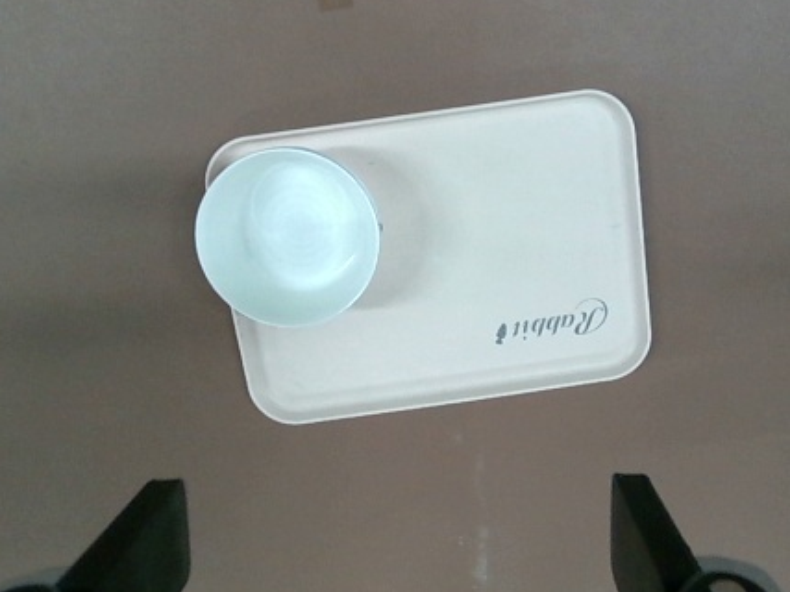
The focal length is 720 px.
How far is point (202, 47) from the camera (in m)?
0.495
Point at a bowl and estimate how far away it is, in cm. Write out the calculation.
Location: (285, 237)
Endpoints: (286, 148), (286, 326)
Apparent size = 326 - 148 = 178 px
Actual size ≈ 11.9 cm
Distance = focal length × actual size / apparent size = 720 × 11.9 / 178 = 48.1 cm
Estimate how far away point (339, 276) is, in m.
0.508
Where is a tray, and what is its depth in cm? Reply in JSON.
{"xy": [517, 267], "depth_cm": 53.5}
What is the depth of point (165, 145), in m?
0.508
